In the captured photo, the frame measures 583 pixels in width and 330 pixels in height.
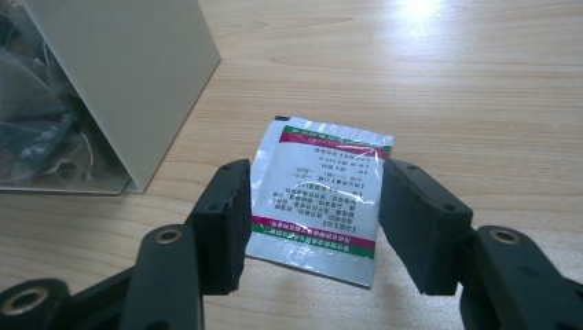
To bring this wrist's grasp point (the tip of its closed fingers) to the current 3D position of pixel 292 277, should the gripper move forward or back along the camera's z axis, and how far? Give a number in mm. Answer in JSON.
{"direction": "forward", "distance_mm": 19}

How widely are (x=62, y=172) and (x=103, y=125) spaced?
0.028 metres

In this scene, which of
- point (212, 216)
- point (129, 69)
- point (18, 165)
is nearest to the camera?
point (212, 216)

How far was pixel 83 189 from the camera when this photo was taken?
149 millimetres

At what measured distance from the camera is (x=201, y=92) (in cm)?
21.9

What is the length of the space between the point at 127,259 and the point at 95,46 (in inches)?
4.10

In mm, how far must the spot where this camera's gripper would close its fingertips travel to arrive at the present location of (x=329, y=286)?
48

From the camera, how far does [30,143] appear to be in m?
0.126

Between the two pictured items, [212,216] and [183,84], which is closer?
[212,216]

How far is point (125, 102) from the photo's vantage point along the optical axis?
0.156 m

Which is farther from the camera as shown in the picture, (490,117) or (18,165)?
(490,117)

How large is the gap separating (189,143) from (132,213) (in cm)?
5.3

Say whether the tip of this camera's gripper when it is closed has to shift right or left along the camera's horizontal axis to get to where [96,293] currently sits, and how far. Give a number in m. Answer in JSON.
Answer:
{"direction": "left", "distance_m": 0.048}

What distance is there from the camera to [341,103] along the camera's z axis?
0.609ft

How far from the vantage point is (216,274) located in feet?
0.245

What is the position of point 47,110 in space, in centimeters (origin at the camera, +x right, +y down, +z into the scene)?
(-10.8, -2.4, 13.1)

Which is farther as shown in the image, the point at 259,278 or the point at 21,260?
the point at 21,260

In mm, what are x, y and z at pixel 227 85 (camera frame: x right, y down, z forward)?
(-46, -57, 218)

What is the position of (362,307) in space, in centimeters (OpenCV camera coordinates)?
(2.9, 5.7, 12.0)

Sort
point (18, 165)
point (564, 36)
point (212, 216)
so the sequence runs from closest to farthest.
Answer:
1. point (212, 216)
2. point (18, 165)
3. point (564, 36)

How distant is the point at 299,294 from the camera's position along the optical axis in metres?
0.127

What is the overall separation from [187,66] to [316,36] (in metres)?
0.101

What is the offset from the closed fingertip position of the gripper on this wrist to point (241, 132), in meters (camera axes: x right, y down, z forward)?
(-0.040, -0.026, 0.075)

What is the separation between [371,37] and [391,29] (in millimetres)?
16

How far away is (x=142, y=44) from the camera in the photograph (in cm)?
16.3

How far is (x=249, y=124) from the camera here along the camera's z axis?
19.0 cm

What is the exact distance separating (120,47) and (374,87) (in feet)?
0.472
